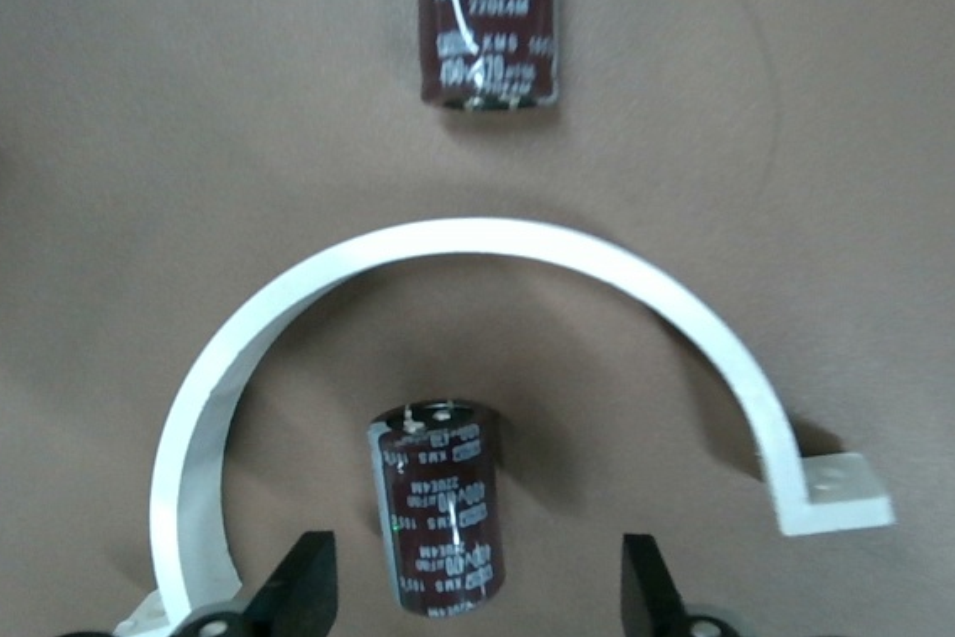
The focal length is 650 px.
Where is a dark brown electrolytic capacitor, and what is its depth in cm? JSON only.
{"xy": [488, 36], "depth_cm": 12.9}
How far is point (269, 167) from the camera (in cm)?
16.3
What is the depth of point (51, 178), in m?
0.166
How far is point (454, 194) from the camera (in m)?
0.163
